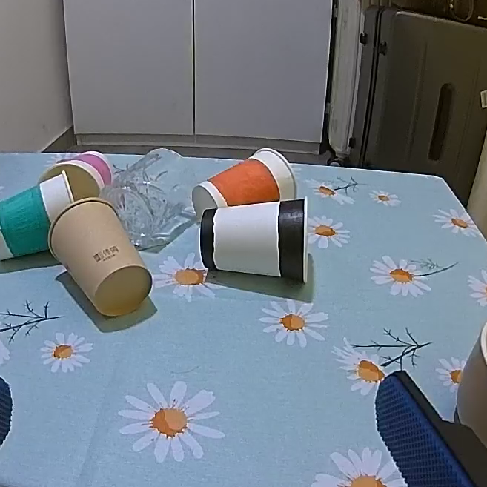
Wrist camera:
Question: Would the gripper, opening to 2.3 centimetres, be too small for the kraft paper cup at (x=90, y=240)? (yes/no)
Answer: Yes.

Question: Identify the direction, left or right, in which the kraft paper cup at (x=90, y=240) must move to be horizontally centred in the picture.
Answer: right

